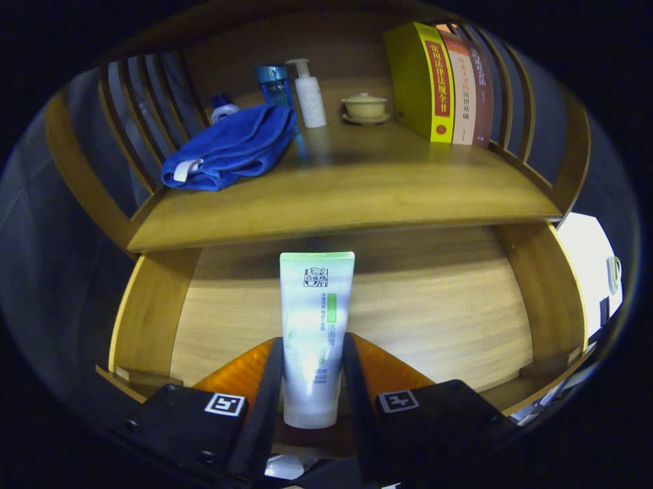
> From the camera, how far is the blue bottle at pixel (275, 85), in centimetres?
28.2
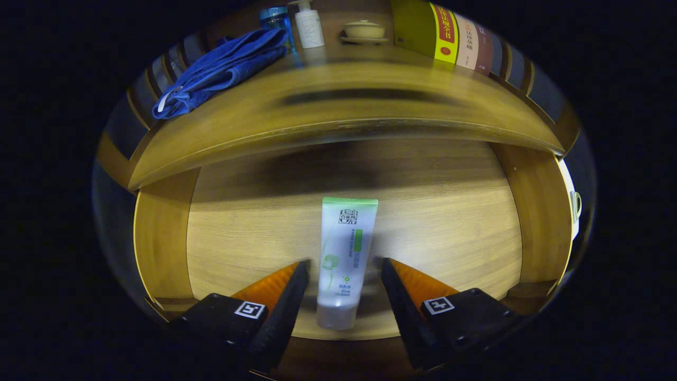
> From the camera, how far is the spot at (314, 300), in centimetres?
13.4
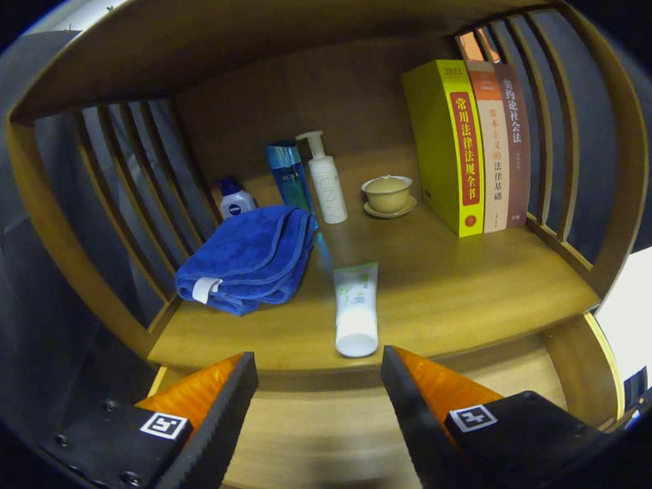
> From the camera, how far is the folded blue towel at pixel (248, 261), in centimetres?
31.1
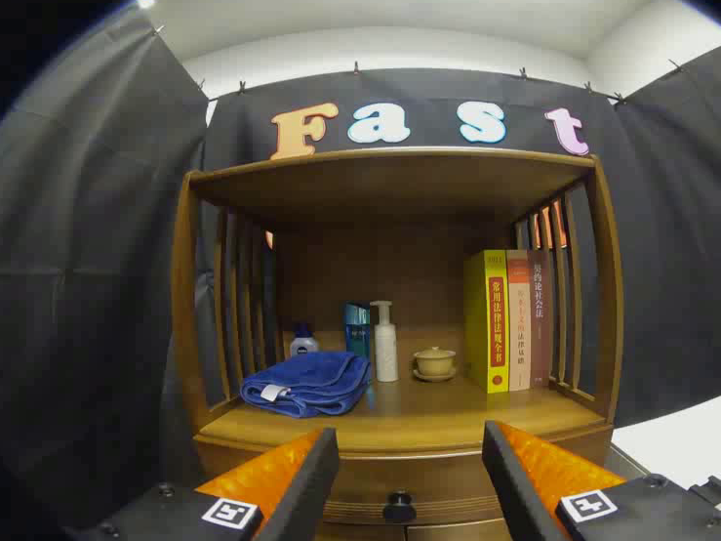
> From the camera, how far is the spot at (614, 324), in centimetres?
29.6
